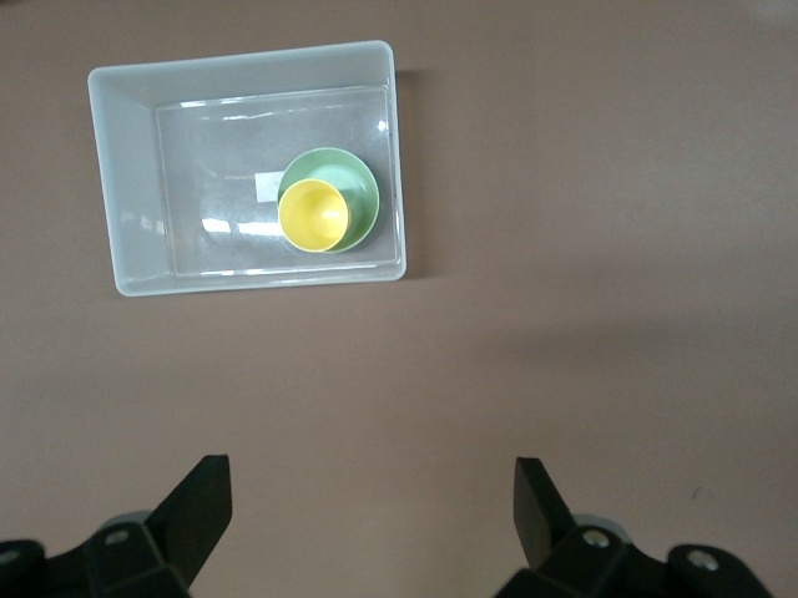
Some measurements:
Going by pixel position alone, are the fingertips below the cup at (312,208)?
Yes.
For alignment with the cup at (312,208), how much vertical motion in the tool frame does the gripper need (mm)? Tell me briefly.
I'd say 135 mm up.
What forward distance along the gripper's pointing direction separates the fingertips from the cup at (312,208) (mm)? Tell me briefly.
That'd be 386 mm.
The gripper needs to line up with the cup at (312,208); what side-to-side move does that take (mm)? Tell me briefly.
Best guess: 91 mm left.
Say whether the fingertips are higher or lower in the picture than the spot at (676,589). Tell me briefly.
In the picture, the fingertips appear higher than the spot at (676,589).
